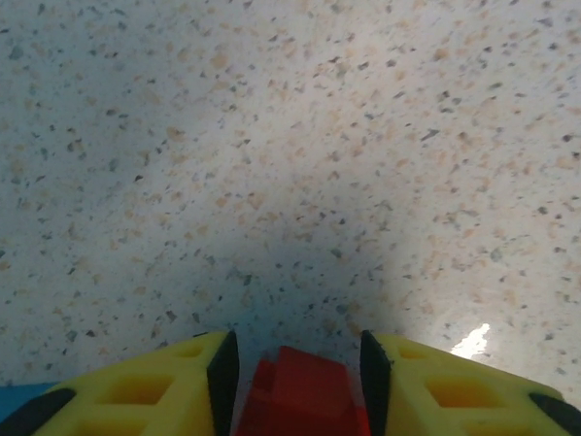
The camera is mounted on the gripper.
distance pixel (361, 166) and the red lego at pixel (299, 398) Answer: 2.4 inches
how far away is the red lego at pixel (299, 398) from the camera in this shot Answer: 3.0 inches
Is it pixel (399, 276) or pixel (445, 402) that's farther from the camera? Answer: Pixel (399, 276)
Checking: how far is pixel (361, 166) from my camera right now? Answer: 4.1 inches
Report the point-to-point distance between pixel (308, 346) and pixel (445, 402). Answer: 1.7 inches
